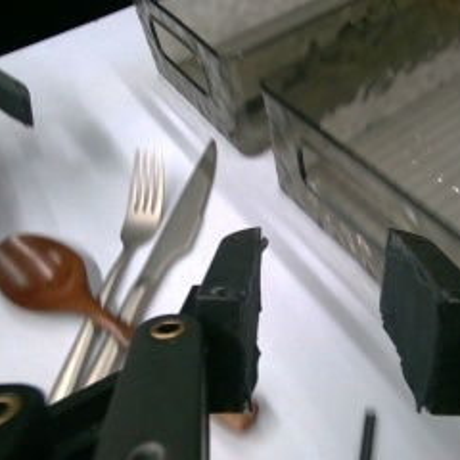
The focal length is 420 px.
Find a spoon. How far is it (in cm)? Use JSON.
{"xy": [37, 267], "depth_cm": 22.5}
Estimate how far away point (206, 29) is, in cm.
36.9
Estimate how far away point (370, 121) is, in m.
0.288
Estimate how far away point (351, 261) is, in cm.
22.7
